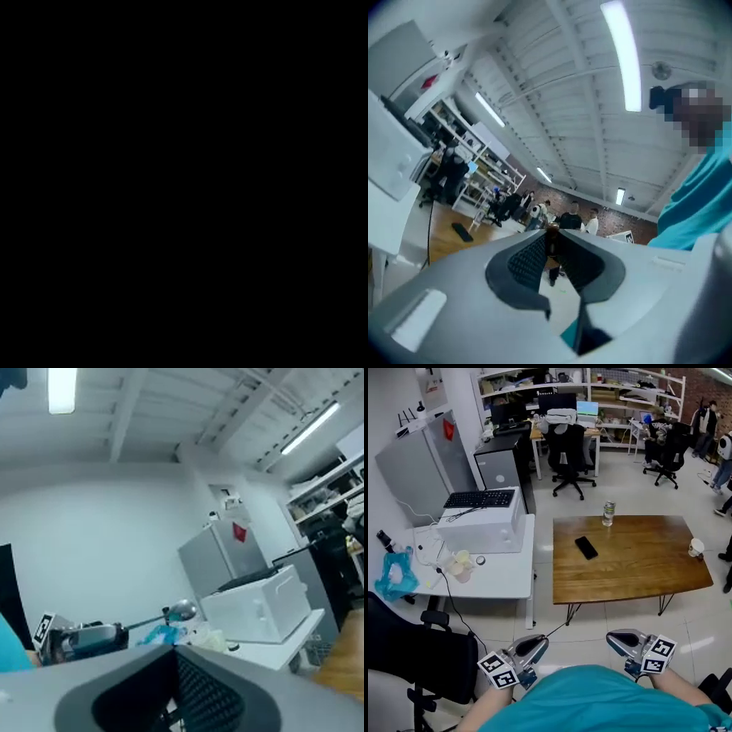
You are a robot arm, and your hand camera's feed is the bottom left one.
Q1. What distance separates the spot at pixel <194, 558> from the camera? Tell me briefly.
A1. Roughly 1.68 m.

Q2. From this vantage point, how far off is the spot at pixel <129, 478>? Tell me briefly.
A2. Maybe 1.94 m.

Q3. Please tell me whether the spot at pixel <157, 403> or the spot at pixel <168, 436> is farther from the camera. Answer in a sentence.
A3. The spot at pixel <168, 436> is further away.

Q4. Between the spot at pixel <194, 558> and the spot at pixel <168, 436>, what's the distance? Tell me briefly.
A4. approx 1.57 m

